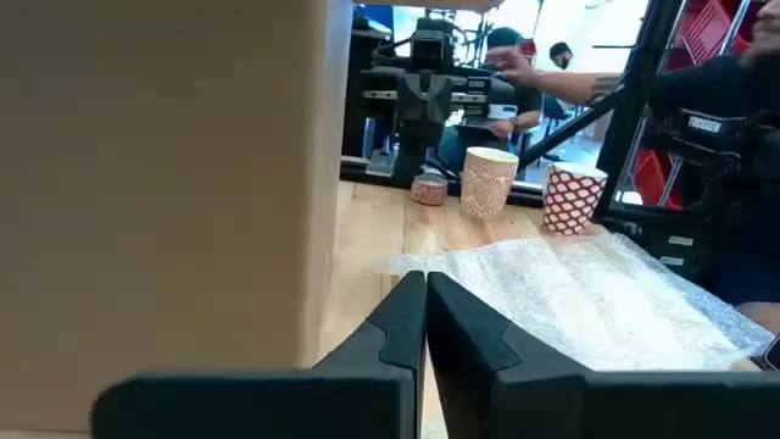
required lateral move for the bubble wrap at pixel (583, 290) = right
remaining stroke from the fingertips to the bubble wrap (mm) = 322
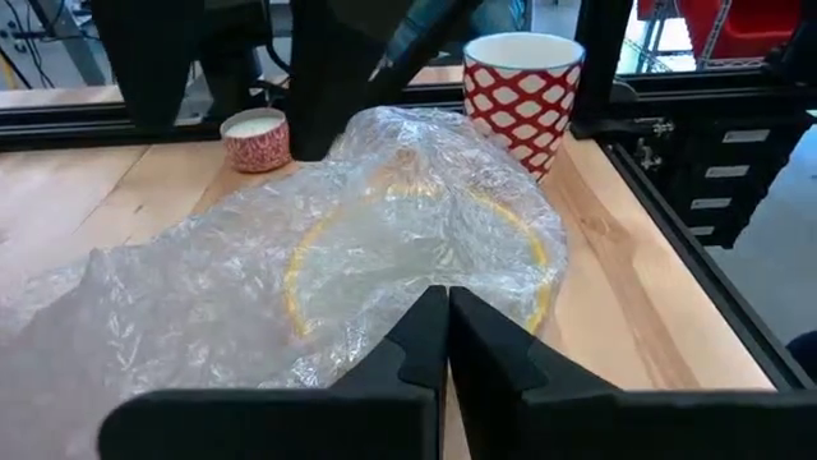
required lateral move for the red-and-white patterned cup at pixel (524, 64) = right
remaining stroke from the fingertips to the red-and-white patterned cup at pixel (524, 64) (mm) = 221
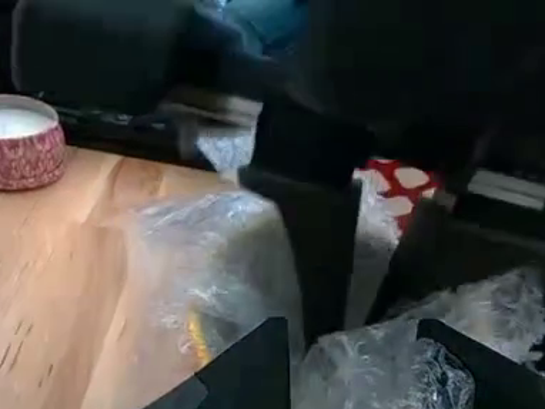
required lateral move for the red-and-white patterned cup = left
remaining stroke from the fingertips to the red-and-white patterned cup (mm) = 189
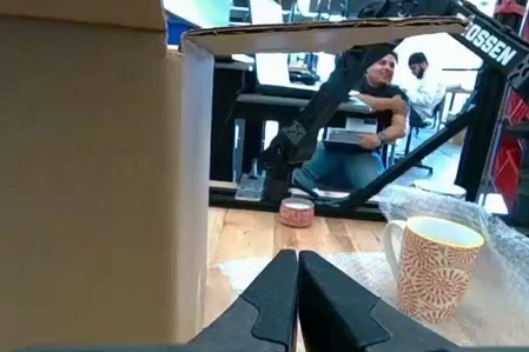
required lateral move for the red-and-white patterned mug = right
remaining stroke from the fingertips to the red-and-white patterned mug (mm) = 268
